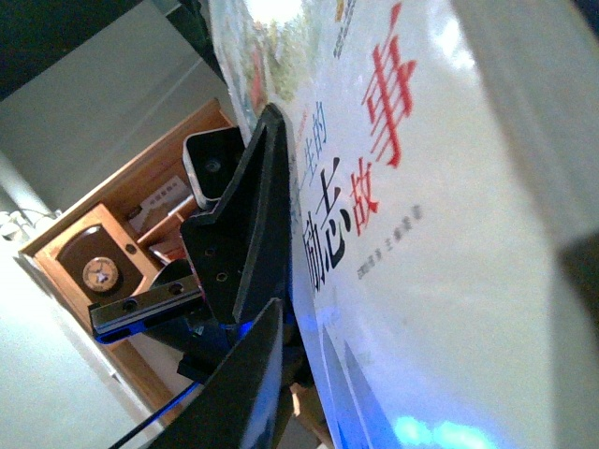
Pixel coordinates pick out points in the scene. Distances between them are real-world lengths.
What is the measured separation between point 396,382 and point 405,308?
18 millimetres

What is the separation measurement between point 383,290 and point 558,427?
38 mm

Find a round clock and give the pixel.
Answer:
[98, 275]

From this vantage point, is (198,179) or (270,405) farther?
(198,179)

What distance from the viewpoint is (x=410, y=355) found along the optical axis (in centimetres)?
7.1

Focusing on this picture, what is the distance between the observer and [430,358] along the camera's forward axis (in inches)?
2.55

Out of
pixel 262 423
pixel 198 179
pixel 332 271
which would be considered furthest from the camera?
pixel 198 179

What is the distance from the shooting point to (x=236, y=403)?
0.210ft

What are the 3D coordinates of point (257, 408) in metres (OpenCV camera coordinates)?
(-0.007, 0.032, 0.066)

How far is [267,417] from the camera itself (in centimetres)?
7.6

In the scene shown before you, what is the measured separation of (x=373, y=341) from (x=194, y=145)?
18.2cm

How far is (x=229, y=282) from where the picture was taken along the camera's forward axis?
0.172 metres

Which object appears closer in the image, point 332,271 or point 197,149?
point 332,271

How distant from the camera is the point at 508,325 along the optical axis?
5.0 centimetres

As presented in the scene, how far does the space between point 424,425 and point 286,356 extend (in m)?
0.114

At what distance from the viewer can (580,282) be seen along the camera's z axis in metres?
0.045

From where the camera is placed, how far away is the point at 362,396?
93 millimetres

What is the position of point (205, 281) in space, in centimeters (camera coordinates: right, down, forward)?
(-4.3, 2.4, 17.2)
